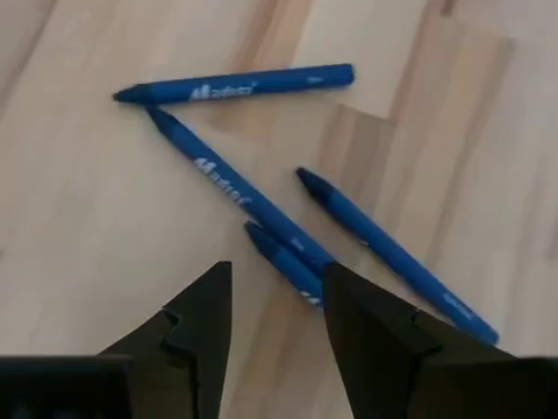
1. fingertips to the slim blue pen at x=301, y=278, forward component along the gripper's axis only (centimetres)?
approx. 1.5 cm
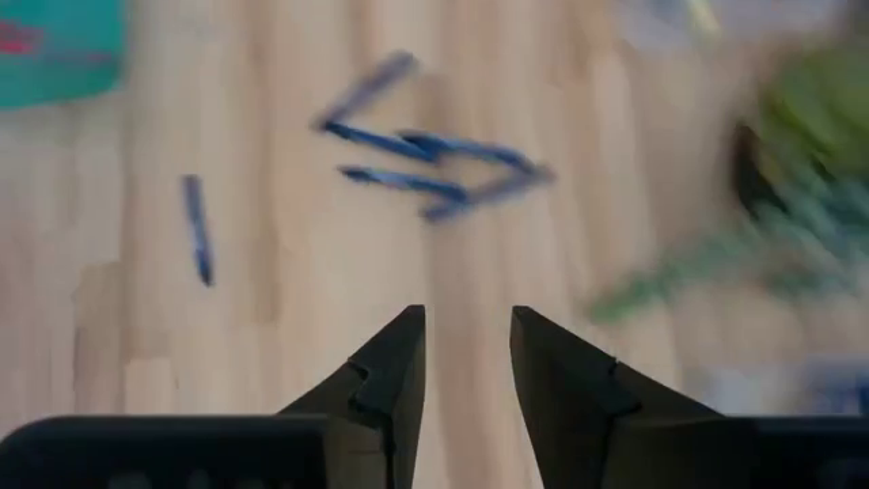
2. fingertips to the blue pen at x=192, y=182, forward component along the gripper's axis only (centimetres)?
approx. 24.1 cm
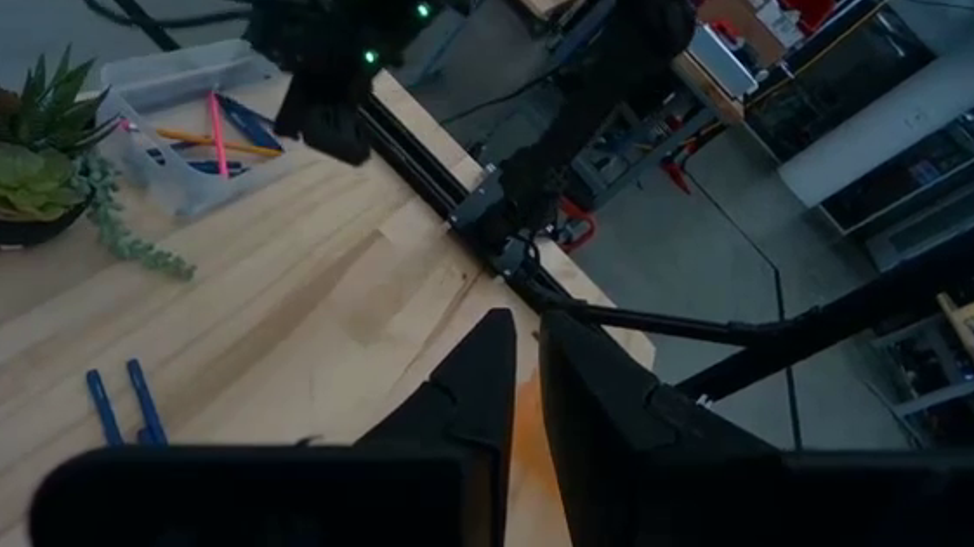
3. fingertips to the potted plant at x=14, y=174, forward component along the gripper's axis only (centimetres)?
approx. 28.3 cm
